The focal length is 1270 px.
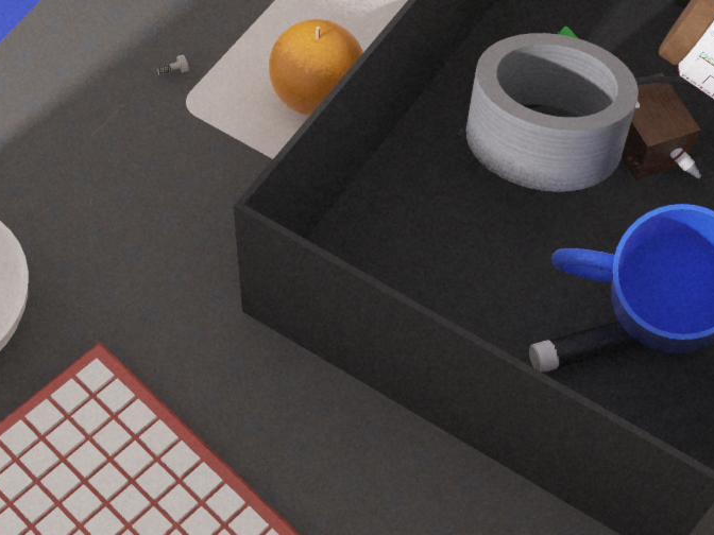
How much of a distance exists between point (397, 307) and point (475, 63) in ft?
0.967

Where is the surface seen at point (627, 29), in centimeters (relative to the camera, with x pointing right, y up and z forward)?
(20.1, 17.7, 94.0)

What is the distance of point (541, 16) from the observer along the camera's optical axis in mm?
944

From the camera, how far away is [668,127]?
2.774 ft

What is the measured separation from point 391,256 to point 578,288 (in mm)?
123

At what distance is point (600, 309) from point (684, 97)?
19.3 cm

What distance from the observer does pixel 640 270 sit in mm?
787

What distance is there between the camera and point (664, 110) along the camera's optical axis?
853mm

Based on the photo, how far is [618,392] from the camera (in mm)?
785

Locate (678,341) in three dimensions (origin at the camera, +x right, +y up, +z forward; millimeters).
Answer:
(181, -42, 714)

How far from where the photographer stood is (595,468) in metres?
0.696

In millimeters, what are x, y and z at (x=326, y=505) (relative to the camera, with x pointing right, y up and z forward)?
(-18, -139, 744)

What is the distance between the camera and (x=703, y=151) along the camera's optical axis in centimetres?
88.4

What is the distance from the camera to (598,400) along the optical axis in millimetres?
782

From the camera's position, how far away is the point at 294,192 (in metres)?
0.771

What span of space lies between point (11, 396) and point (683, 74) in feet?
1.516

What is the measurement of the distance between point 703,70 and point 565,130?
0.344 ft
